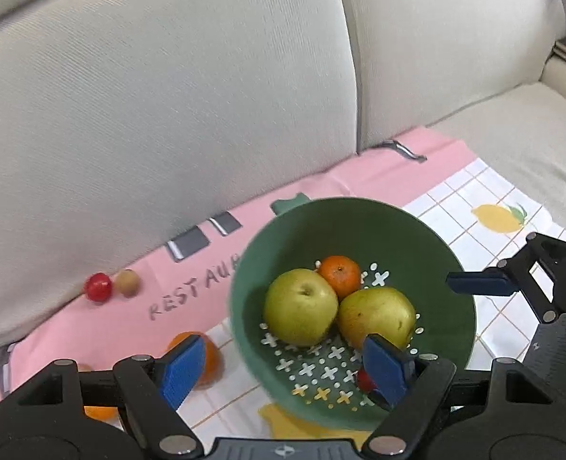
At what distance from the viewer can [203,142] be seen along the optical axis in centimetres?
35.6

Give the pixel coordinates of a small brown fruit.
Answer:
(127, 282)

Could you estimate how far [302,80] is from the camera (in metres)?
0.385

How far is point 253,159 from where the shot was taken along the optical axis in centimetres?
40.1

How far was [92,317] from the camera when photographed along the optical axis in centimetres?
32.8

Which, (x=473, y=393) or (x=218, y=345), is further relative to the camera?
(x=218, y=345)

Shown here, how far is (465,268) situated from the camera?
0.359 meters

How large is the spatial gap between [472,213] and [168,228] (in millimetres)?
365

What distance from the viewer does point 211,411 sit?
0.906 ft

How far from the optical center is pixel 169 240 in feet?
1.275

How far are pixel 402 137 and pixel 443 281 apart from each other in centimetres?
27.4

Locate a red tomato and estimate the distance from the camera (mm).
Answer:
[98, 287], 333 mm

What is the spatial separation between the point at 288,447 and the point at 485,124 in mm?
632

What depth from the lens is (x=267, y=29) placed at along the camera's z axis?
33.6 cm

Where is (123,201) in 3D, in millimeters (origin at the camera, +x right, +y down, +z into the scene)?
(-160, -31, 335)

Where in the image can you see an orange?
(211, 360)

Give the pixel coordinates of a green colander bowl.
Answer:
(445,272)

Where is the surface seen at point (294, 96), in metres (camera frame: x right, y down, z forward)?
(0.013, -0.153, 0.390)

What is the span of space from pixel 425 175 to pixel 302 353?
0.278 meters

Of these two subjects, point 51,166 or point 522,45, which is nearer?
point 51,166

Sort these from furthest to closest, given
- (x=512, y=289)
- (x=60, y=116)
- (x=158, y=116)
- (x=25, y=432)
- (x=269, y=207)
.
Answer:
(x=269, y=207)
(x=158, y=116)
(x=60, y=116)
(x=512, y=289)
(x=25, y=432)
